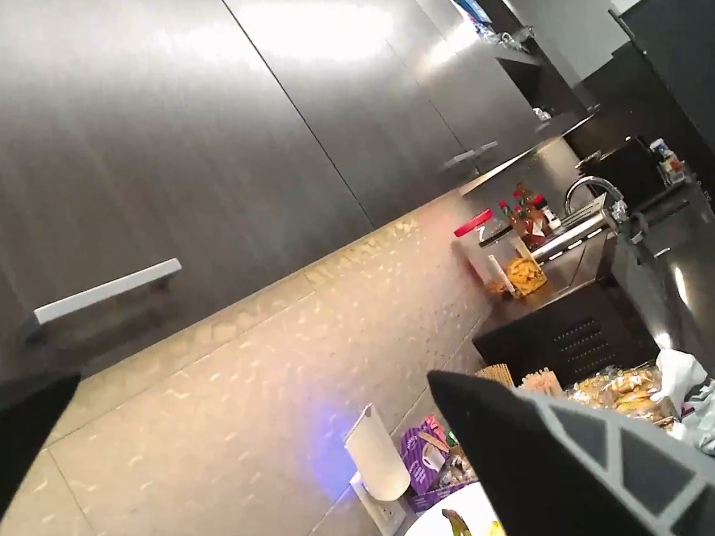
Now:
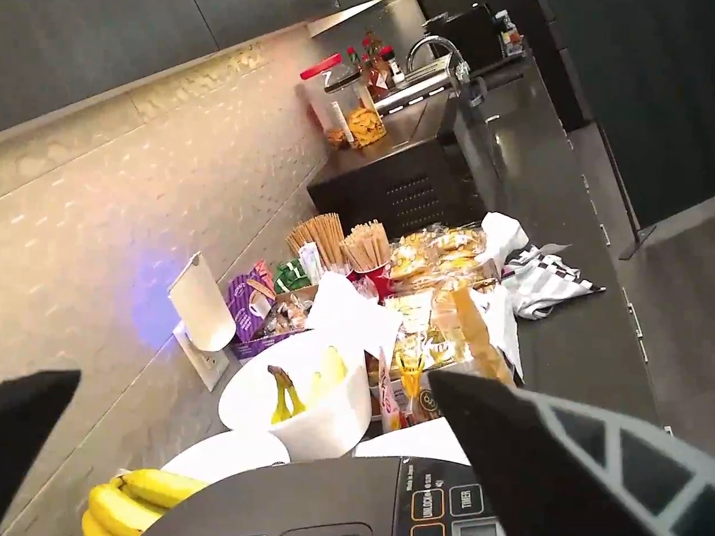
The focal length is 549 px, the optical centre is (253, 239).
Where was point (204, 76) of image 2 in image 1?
[363, 244]
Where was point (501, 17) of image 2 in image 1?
[657, 147]
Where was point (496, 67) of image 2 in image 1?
[661, 198]
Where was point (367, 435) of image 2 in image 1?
out of view
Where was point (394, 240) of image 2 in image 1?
[567, 387]
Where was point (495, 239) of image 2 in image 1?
[670, 376]
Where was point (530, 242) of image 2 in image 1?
[709, 376]
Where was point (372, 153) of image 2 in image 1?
[535, 300]
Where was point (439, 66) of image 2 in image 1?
[596, 206]
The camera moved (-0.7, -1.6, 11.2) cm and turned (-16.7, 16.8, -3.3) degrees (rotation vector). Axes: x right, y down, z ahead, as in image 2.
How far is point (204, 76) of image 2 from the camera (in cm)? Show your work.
In image 1: (363, 244)
Lens distortion: small
With the camera's turn undone = (363, 244) rotated by (16.7, -16.8, 3.3) degrees = (205, 82)
Disparity in y = 82 − 76 = 6 px, too small to triangulate
Depth ≈ 113.6 cm
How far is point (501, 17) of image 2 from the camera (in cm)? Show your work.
In image 1: (657, 147)
Lens distortion: too large to triangulate
Depth ≈ 368.1 cm
